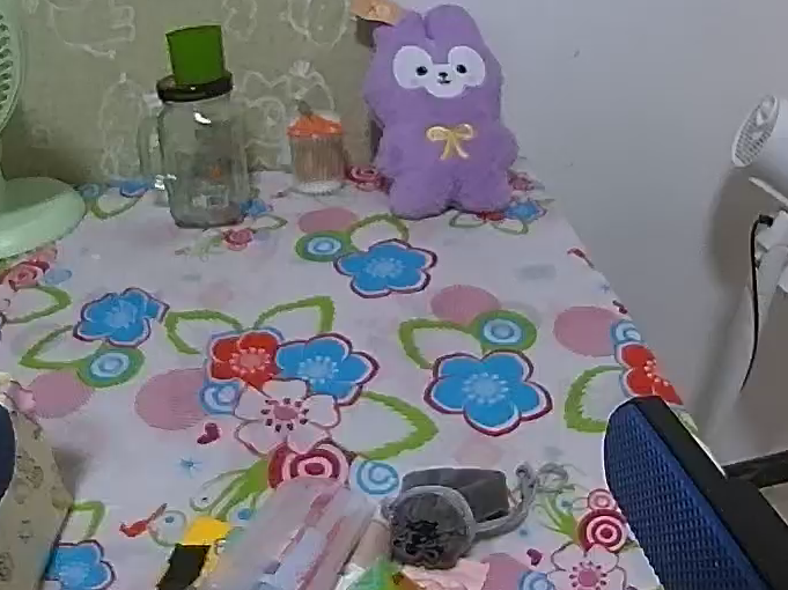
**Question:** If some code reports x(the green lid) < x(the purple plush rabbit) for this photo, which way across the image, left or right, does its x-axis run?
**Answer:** Right.

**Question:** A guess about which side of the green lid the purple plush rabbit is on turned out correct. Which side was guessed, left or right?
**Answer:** Right.

